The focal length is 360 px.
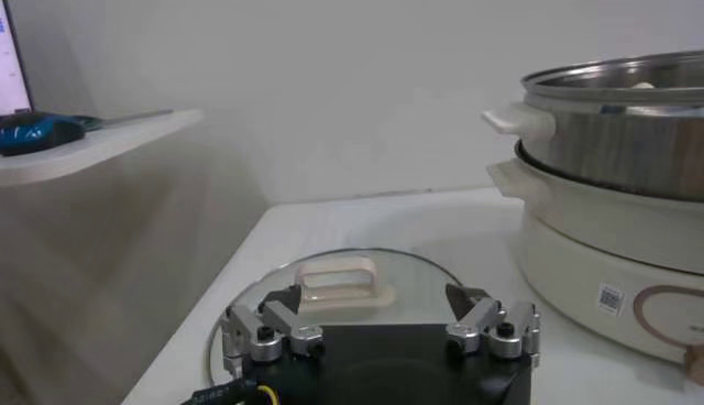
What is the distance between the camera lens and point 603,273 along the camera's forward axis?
0.950 feet

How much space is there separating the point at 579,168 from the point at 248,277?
40.3 cm

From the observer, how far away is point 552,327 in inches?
13.46

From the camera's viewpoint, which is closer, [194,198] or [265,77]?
[265,77]

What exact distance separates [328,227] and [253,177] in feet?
0.69

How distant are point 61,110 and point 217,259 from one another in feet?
1.36

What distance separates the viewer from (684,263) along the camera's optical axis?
0.808 feet

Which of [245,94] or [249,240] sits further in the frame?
[245,94]

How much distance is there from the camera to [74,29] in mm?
634

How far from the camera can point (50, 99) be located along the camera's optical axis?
68.3 cm

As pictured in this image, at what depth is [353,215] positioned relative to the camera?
64.1cm

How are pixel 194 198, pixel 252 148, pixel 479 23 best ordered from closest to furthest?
pixel 479 23
pixel 252 148
pixel 194 198

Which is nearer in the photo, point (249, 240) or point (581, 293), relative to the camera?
point (581, 293)

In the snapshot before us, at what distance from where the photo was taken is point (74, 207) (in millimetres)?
774

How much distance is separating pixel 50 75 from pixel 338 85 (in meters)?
0.54

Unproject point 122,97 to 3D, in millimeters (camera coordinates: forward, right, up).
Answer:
(675, -439, 204)

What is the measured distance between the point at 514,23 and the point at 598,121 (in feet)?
1.33

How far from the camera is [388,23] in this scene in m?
0.59

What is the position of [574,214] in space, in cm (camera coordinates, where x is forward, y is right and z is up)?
(30.0, 18.3, -0.7)

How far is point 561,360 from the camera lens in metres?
0.31

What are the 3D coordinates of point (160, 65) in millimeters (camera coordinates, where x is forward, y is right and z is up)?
(648, -353, 253)

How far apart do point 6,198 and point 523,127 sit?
1020 mm

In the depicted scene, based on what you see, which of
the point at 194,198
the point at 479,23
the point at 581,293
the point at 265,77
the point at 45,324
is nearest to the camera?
the point at 581,293
